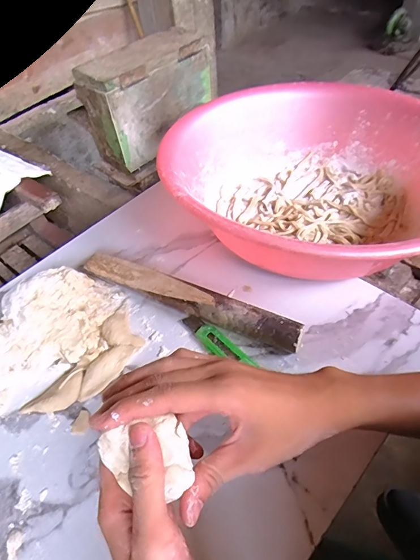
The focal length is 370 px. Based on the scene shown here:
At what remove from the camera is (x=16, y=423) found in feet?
1.31

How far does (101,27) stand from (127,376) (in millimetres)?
1829

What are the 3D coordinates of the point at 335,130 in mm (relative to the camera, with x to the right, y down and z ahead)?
(218, -259, 636)

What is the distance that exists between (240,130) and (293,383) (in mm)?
480

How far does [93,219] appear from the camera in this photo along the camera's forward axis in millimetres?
1108

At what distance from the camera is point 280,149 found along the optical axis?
66.9 centimetres

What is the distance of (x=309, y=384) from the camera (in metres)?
0.28

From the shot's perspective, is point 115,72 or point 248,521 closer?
point 248,521

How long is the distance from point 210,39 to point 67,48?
67.7cm

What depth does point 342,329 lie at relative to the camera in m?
0.43

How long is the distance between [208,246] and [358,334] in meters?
0.24

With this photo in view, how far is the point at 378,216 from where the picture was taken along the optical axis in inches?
21.77

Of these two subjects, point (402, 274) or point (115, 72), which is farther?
point (115, 72)

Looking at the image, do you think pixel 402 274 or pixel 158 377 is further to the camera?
pixel 402 274

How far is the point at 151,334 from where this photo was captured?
451 mm

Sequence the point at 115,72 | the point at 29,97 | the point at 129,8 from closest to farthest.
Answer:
the point at 115,72, the point at 29,97, the point at 129,8

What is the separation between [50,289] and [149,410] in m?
0.29

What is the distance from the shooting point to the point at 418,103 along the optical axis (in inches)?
22.03

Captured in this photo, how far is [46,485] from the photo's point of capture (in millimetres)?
357

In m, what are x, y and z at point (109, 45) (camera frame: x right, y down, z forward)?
(-0.451, -1.054, 1.654)

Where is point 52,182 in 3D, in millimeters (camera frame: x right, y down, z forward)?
(-473, -292, 1109)

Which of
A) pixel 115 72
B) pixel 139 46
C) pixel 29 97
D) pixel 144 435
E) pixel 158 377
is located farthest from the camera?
pixel 29 97

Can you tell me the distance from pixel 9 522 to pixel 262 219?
45.5cm
